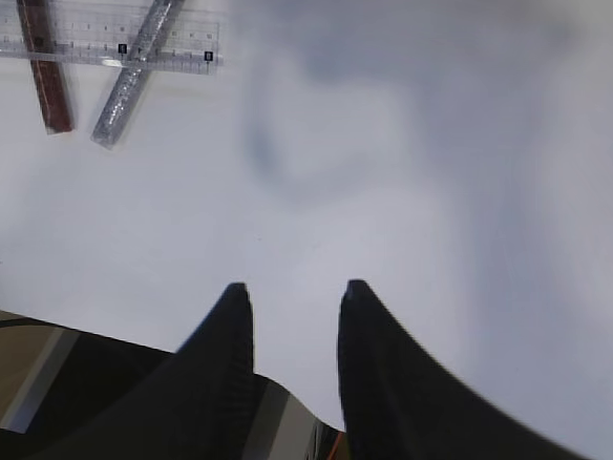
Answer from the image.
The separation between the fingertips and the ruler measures 0.245 m.
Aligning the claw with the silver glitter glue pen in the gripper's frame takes 0.071 m left and 0.039 m up.
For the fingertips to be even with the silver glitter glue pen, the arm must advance 0.207 m.
